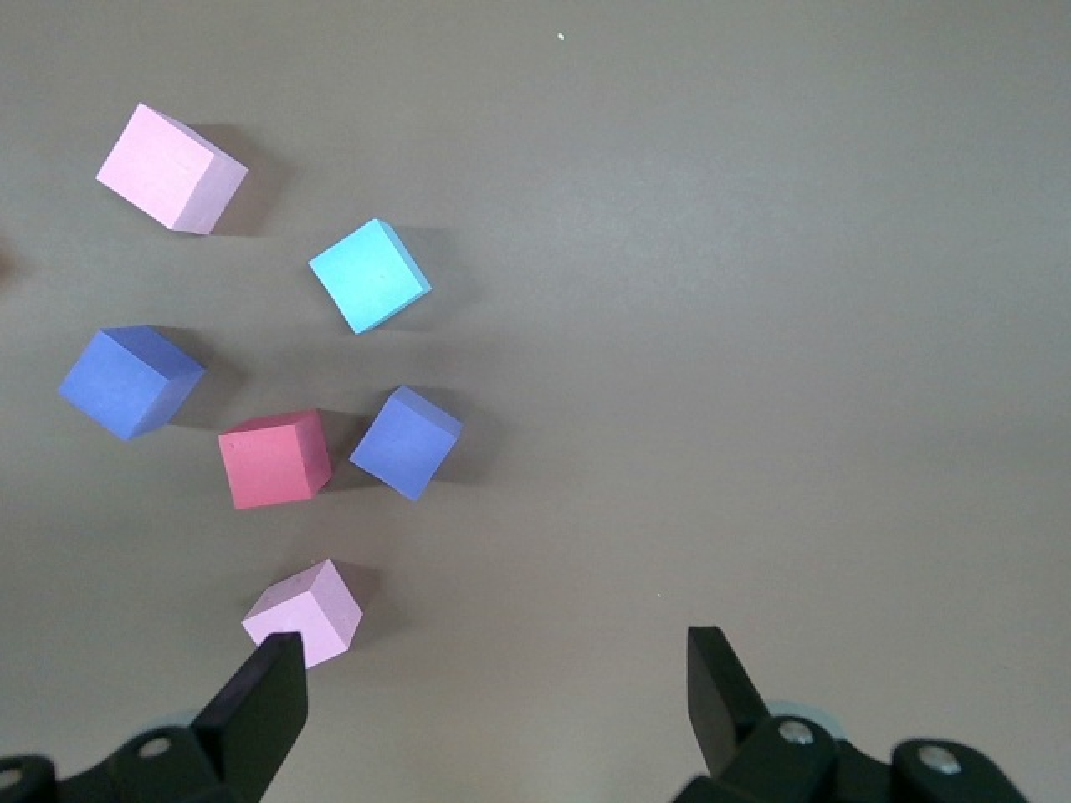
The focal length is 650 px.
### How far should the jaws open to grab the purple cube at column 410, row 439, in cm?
5.7 centimetres

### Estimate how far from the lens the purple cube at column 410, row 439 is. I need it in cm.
48.6 centimetres

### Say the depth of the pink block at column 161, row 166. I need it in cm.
44.5 centimetres

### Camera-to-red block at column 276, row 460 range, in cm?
48.7 centimetres

